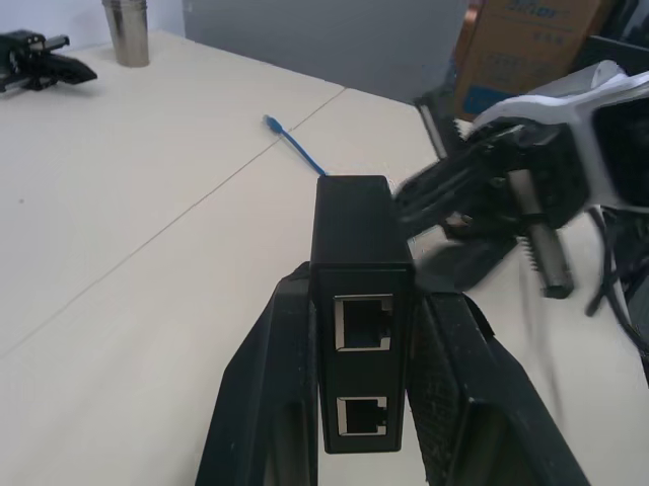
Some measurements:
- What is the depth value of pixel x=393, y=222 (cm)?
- roughly 9.3 cm
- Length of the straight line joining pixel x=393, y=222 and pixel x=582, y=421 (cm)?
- roughly 25.1 cm
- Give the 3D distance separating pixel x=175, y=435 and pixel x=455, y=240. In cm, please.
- roughly 18.0 cm
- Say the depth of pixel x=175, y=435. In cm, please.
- roughly 21.6 cm
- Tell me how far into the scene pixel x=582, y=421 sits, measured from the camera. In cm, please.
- roughly 25.4 cm
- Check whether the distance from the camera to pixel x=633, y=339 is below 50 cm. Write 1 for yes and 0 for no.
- 1
